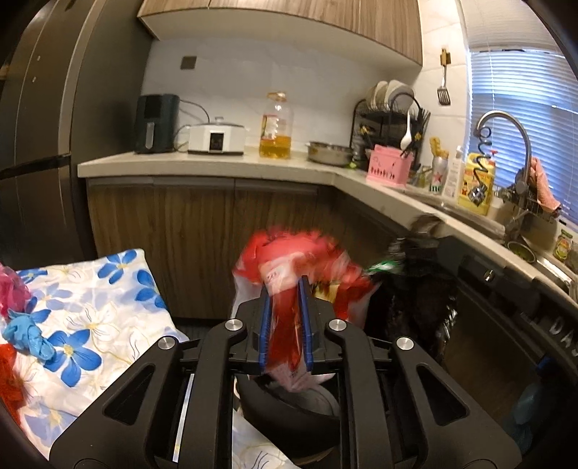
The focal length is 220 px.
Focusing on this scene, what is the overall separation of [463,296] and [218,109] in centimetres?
130.1

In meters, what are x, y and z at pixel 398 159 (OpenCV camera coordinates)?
(0.386, -0.243, 0.665)

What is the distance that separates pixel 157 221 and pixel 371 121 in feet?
4.309

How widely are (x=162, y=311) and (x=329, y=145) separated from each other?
1040 mm

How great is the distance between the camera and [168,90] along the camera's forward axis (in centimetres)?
93.8

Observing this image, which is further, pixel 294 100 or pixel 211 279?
pixel 294 100

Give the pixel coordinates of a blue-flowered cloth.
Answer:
(90, 307)

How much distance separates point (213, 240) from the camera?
770 millimetres

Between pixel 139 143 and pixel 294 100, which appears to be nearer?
pixel 139 143

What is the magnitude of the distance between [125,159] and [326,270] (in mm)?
863

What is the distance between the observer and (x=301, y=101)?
1139mm

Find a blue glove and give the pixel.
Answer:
[27, 334]

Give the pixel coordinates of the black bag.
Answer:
(415,289)

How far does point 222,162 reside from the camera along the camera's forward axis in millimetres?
665

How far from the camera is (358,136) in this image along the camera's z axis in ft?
4.095

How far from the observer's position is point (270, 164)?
71.1 centimetres

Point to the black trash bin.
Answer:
(285, 404)

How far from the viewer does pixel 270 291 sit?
98 millimetres

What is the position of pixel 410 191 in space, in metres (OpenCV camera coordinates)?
(0.453, -0.139, 0.706)

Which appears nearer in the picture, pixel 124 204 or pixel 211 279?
pixel 124 204

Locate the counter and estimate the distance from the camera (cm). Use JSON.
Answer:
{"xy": [224, 162], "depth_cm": 66.6}

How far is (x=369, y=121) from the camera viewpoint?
1214 millimetres
